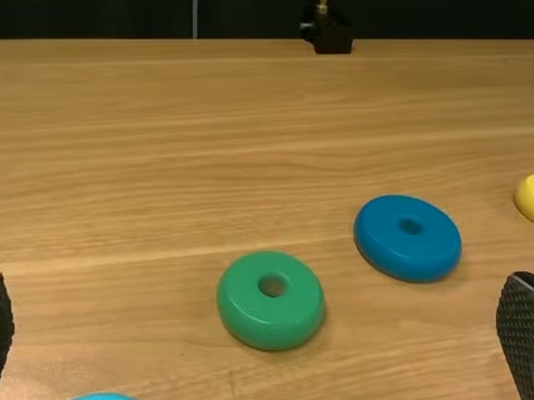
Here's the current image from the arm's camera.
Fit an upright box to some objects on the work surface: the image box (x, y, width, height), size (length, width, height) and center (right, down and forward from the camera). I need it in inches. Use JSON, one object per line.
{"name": "green ring", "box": [218, 252, 107, 98], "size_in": [2.1, 2.0, 0.8], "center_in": [0.0, 2.2, 11.2]}

